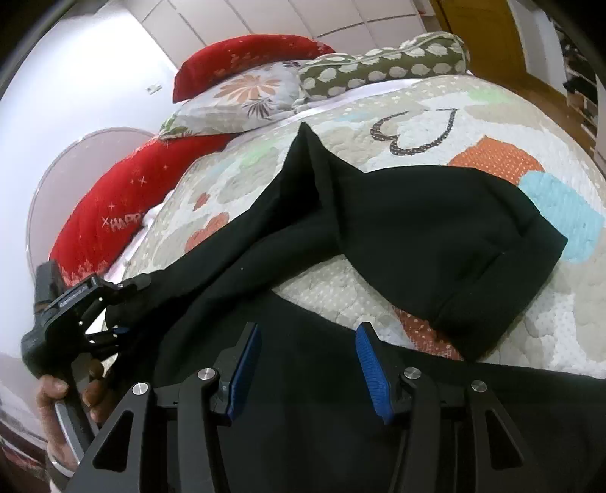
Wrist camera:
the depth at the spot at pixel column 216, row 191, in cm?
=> 41.1 cm
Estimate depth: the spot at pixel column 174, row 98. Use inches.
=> 19.4 in
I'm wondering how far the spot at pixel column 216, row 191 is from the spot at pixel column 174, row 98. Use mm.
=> 453 mm
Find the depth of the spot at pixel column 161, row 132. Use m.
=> 0.517 m
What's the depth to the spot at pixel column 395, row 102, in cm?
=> 31.2 cm
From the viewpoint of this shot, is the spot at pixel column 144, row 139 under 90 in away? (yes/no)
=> yes
